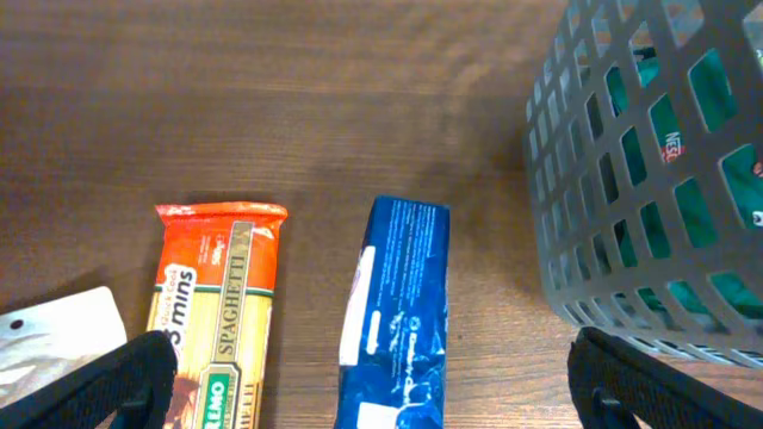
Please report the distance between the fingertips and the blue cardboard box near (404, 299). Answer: 146 mm.
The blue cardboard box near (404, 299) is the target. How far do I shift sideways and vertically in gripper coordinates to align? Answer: 14 mm to the right, then 80 mm down.
